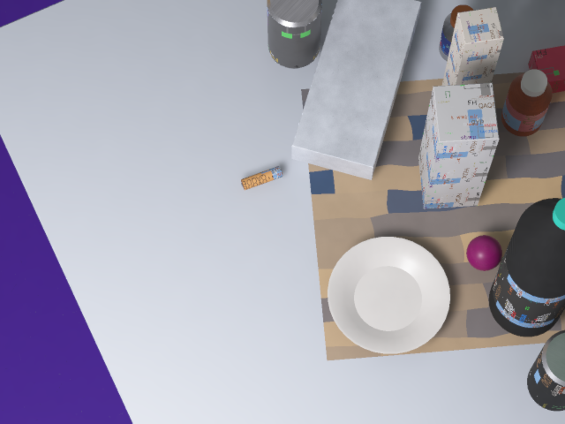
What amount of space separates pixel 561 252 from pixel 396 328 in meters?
0.30

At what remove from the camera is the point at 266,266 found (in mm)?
1871

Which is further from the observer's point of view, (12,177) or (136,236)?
(12,177)

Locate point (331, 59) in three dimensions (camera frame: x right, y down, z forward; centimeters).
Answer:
(6.1, -18.8, 191.8)

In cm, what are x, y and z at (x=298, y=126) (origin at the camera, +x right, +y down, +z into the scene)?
(2.0, -10.4, 188.7)

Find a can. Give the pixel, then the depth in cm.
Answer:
(294, 31), 186.0 cm

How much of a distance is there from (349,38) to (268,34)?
0.328ft

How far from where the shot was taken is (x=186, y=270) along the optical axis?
1.87m

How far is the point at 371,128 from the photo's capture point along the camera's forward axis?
1.89m

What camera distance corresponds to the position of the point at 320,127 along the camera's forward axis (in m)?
1.89

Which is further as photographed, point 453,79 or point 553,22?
point 553,22

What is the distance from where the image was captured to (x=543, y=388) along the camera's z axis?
174.7 centimetres

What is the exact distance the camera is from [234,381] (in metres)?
1.82

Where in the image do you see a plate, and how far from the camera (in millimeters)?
[388,295], 1853 millimeters

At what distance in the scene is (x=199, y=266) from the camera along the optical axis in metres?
1.87

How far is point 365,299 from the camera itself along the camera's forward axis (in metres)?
1.85

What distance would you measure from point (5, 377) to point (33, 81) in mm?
910

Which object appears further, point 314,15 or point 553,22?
point 553,22

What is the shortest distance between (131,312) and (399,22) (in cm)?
48.9
